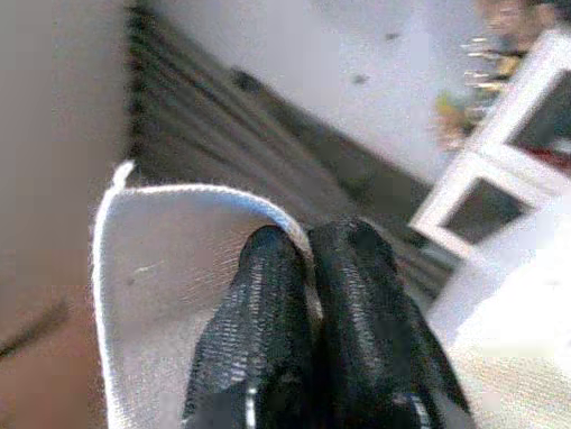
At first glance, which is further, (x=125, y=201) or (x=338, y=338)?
(x=125, y=201)

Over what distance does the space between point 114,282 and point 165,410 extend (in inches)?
1.10

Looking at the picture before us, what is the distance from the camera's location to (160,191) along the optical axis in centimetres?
9.9

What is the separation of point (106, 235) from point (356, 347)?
6.1 centimetres

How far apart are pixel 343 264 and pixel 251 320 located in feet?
0.069

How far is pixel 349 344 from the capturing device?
0.064 m

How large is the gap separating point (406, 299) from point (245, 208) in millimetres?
41

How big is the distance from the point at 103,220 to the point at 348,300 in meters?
0.059

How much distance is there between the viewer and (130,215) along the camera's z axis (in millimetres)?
98

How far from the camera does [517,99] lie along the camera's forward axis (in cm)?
106.4

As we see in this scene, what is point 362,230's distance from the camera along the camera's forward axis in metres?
0.089

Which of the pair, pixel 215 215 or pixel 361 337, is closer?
pixel 361 337

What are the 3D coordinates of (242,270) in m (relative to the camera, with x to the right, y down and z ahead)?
(-0.007, 0.009, 0.075)

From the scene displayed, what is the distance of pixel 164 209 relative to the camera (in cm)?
9.8

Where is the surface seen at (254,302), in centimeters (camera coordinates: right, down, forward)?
(-0.5, 1.3, 6.6)

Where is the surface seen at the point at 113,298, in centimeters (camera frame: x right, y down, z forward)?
(-3.7, 1.8, 9.6)

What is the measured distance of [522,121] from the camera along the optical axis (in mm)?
1085

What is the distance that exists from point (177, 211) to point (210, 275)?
0.016 metres

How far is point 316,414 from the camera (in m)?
0.064

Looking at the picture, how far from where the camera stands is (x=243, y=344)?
61mm

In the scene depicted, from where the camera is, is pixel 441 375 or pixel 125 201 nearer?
pixel 441 375
